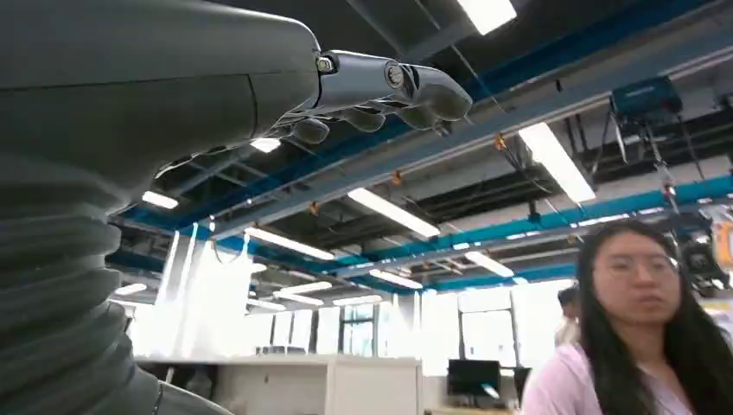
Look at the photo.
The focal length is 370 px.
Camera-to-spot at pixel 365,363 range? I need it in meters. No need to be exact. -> 0.54 meters
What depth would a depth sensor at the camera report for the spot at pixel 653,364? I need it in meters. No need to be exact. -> 0.60 meters
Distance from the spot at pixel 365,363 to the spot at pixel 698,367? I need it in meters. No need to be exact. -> 0.54 meters
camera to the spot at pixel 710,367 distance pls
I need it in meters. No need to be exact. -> 0.58 meters
